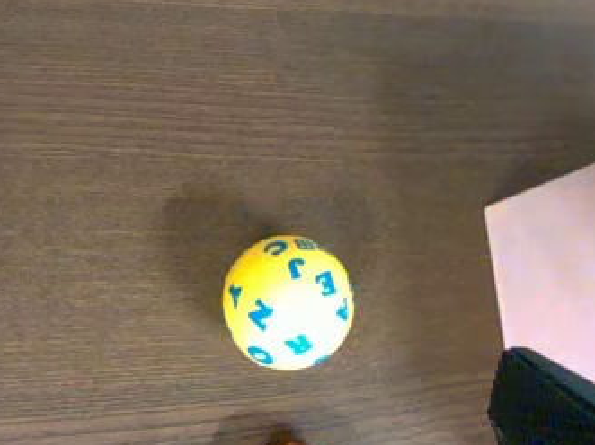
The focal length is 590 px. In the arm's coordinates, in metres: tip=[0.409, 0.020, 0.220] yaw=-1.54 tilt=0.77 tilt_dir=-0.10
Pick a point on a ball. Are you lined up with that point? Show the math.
Ball: pixel (288, 300)
Spot straight below the gripper: (168, 367)
Error right in the picture ~ 0.052 m
Error up in the picture ~ 0.030 m
Picture right, in the arm's axes = (cos(yaw), sin(yaw)) = (cos(-1.54), sin(-1.54)) = (0.031, -1.000)
Picture up, in the arm's axes = (-sin(yaw), cos(yaw)) = (1.000, 0.031)
Move = error right * picture right + error up * picture up = 0.052 * (0.031, -1.000) + 0.030 * (1.000, 0.031) = (0.032, -0.051) m
New position = tip + move = (0.409, 0.020) + (0.032, -0.051) = (0.441, -0.031) m
Distance to move = sqrt(0.032**2 + (-0.051)**2) = 0.060 m
Lined up (within 0.02 m)? 0.060 >= 0.02, so no
